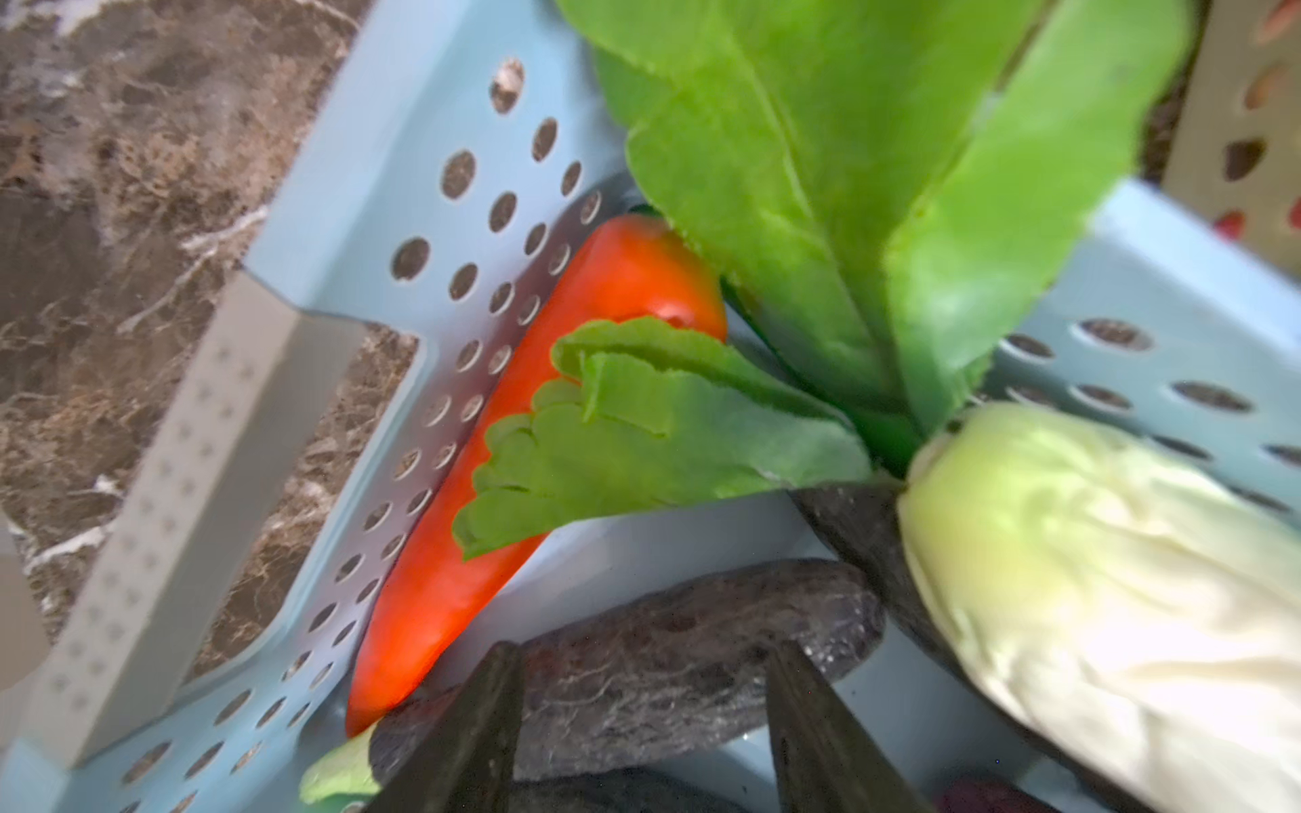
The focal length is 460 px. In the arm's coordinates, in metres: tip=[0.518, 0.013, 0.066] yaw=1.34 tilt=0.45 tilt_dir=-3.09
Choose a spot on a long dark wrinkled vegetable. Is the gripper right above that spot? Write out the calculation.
Long dark wrinkled vegetable: pixel (644, 681)
Where the gripper would land: (647, 637)
Error right in the image ≈ -0.001 m
Error up in the image ≈ -0.009 m
Image right, in the arm's axes = (cos(yaw), sin(yaw)) = (cos(1.34), sin(1.34)) = (0.229, 0.973)
Image up, in the arm's axes = (-sin(yaw), cos(yaw)) = (-0.973, 0.229)
Move = error right × image right + error up × image up = -0.001 × (0.229, 0.973) + (-0.009) × (-0.973, 0.229) = (0.009, -0.003) m
Target = tip + move = (0.518, 0.013) + (0.009, -0.003) = (0.527, 0.010) m
Distance to move = √(0.009² + (-0.003)²) = 0.009 m
Lined up (within 0.02 m)? 0.009 < 0.02, so yes
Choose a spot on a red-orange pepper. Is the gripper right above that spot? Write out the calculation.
Red-orange pepper: pixel (634, 275)
Where the gripper would land: (647, 637)
Error right in the image ≈ -0.001 m
Error up in the image ≈ 0.075 m
Image right, in the arm's axes = (cos(yaw), sin(yaw)) = (cos(1.34), sin(1.34)) = (0.229, 0.973)
Image up, in the arm's axes = (-sin(yaw), cos(yaw)) = (-0.973, 0.229)
Move = error right × image right + error up × image up = -0.001 × (0.229, 0.973) + 0.075 × (-0.973, 0.229) = (-0.073, 0.016) m
Target = tip + move = (0.518, 0.013) + (-0.073, 0.016) = (0.445, 0.029) m
Distance to move = √((-0.073)² + 0.016²) = 0.075 m
Lined up (within 0.02 m)? 0.075 ≥ 0.02, so no
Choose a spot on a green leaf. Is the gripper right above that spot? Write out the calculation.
Green leaf: pixel (675, 425)
Where the gripper would land: (647, 637)
Error right in the image ≈ 0.007 m
Error up in the image ≈ 0.048 m
Image right, in the arm's axes = (cos(yaw), sin(yaw)) = (cos(1.34), sin(1.34)) = (0.229, 0.973)
Image up, in the arm's axes = (-sin(yaw), cos(yaw)) = (-0.973, 0.229)
Move = error right × image right + error up × image up = 0.007 × (0.229, 0.973) + 0.048 × (-0.973, 0.229) = (-0.045, 0.018) m
Target = tip + move = (0.518, 0.013) + (-0.045, 0.018) = (0.473, 0.031) m
Distance to move = √((-0.045)² + 0.018²) = 0.048 m
Lined up (within 0.02 m)? 0.048 ≥ 0.02, so no
